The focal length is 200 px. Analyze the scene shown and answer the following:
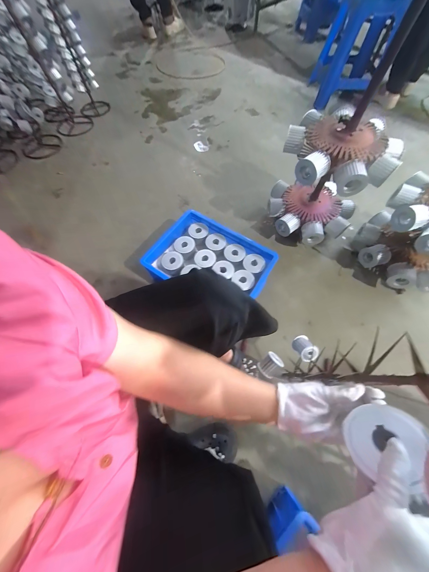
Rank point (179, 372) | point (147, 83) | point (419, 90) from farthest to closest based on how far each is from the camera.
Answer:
point (147, 83) > point (419, 90) > point (179, 372)

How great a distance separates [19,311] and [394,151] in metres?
0.921

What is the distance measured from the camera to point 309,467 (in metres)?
0.548

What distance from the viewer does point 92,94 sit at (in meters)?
1.231

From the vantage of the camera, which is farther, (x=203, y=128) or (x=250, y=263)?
(x=203, y=128)

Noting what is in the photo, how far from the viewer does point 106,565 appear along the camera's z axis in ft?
0.628

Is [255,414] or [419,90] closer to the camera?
[255,414]

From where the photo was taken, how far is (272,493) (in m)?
0.525

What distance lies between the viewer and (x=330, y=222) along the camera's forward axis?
30.12 inches

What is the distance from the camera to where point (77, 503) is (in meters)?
0.185

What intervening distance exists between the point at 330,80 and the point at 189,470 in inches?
72.78

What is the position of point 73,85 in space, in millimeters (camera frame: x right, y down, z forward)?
(-815, -1159, 1138)

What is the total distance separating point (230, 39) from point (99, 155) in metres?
1.808

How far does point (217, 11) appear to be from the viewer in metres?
1.674

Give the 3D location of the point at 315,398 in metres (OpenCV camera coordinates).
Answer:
(0.144, 0.161, 0.281)

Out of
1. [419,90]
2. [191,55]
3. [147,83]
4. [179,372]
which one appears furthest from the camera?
[191,55]

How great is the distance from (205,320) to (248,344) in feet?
1.508

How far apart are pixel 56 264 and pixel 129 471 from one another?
0.261 meters

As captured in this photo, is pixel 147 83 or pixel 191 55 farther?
pixel 191 55

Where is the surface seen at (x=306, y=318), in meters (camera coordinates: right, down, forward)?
(0.341, 0.121, 0.731)

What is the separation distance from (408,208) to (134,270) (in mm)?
989

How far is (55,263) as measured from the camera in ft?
0.655

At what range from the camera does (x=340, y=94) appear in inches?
54.10
